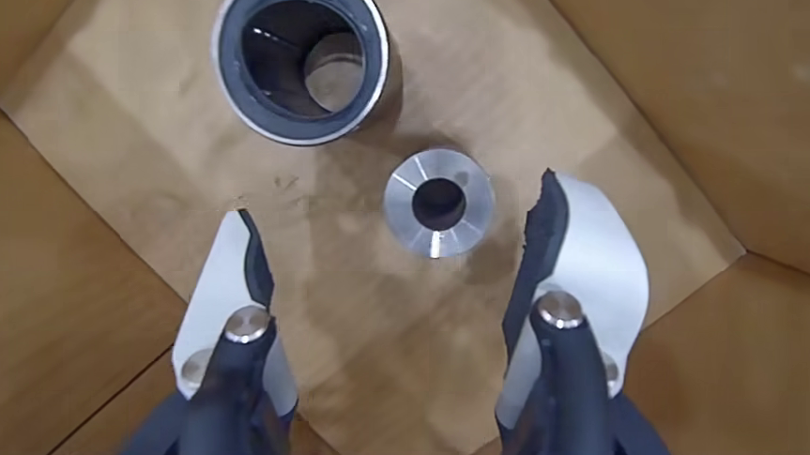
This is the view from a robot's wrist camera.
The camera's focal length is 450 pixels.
I'm wondering whether the small silver metal bushing is less wide than 80mm. (yes/no)
Answer:
Yes.
Give me the range from the camera to the small silver metal bushing. (in mm)
Answer:
155mm.
